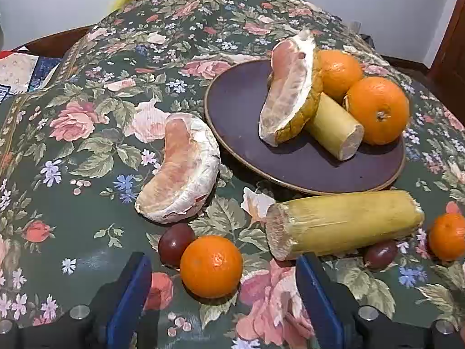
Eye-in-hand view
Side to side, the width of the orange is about 32 mm.
